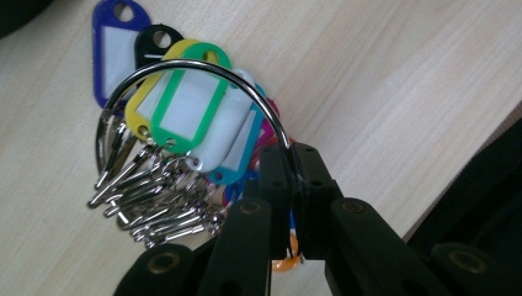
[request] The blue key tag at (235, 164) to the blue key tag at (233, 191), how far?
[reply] 1.7 centimetres
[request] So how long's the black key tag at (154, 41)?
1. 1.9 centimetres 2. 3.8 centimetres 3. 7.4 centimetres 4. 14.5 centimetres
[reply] 1
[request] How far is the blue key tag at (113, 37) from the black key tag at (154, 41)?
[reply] 1.5 centimetres
